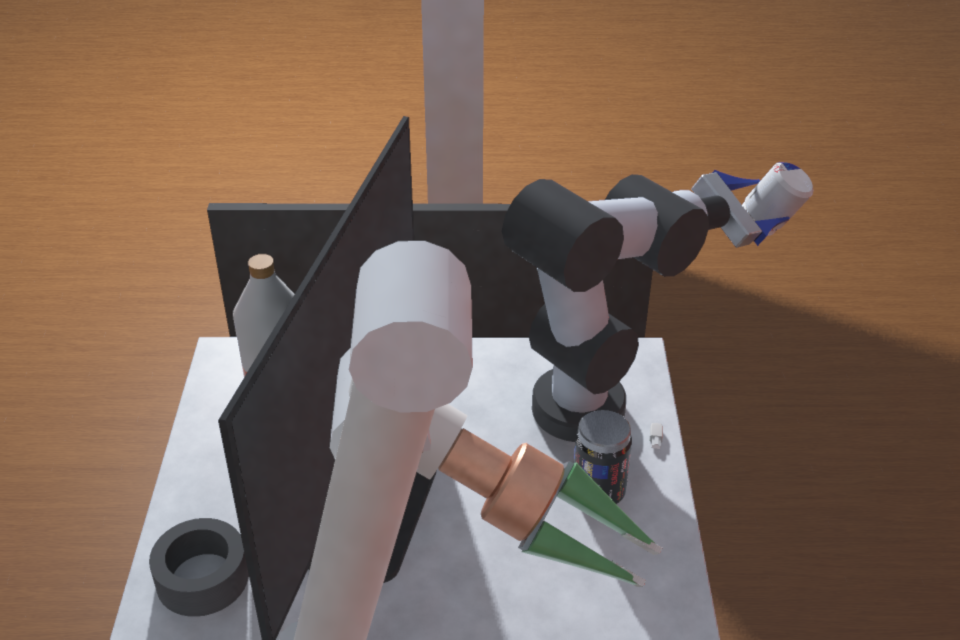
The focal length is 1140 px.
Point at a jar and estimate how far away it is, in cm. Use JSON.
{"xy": [779, 194], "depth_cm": 168.0}
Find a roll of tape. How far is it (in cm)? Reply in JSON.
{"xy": [205, 588], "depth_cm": 134.3}
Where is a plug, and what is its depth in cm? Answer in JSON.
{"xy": [656, 435], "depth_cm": 158.8}
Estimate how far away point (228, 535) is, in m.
1.404
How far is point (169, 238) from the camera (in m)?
3.271
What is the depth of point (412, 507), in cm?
149.0
